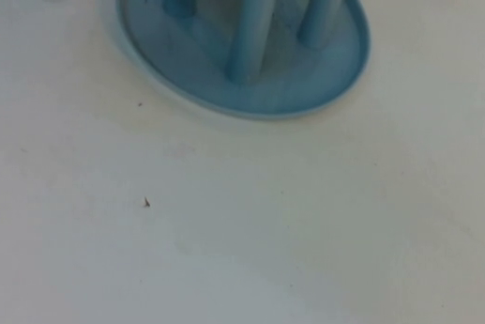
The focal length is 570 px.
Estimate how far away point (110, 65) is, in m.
0.381
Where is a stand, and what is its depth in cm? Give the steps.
Position in the image: (264, 81)
Opposite edges: (139, 58), (367, 58)
Apparent span = 367 − 139 = 228 px
Physical span ≈ 17.1 cm
Depth = focal length × physical span / apparent span = 570 × 17.1 / 228 = 42.8 cm
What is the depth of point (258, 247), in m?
0.350
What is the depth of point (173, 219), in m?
0.344
